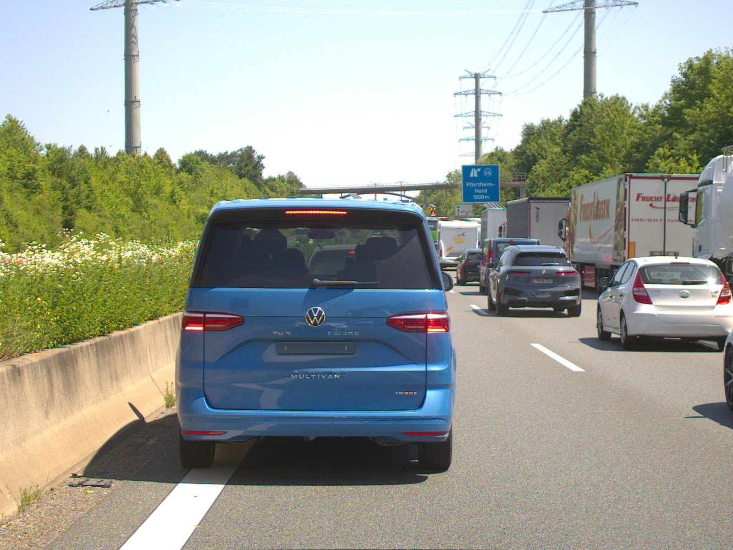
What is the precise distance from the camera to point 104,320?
1248 centimetres

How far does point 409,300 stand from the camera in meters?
10.1

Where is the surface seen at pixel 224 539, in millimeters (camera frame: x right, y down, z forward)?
(-763, 1409, 8427)

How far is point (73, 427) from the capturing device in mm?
10783

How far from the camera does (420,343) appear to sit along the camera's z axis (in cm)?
1013

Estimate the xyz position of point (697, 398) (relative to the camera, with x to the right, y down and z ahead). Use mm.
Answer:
(3509, 1308, 16676)

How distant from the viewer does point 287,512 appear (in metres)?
9.35

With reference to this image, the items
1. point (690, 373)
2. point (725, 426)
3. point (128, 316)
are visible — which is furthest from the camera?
point (690, 373)

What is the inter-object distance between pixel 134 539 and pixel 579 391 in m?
9.83

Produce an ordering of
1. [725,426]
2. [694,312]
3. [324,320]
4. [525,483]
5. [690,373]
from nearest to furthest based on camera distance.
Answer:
[324,320] → [525,483] → [725,426] → [690,373] → [694,312]

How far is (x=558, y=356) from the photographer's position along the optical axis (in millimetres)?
23228

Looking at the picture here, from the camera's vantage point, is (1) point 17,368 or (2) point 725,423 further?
(2) point 725,423

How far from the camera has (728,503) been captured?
31.8ft

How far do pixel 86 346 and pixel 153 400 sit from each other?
1.96m

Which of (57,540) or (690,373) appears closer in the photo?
(57,540)

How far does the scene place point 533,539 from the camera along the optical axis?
27.7ft

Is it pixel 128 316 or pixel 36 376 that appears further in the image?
pixel 128 316

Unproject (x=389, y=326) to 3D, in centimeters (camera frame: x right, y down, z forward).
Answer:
(14, 33, 1012)

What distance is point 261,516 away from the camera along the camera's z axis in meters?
9.07

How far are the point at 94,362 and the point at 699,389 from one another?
8455 mm

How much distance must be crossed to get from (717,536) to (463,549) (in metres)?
1.53

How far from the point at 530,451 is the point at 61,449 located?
380 centimetres

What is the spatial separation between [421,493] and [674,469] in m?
2.20
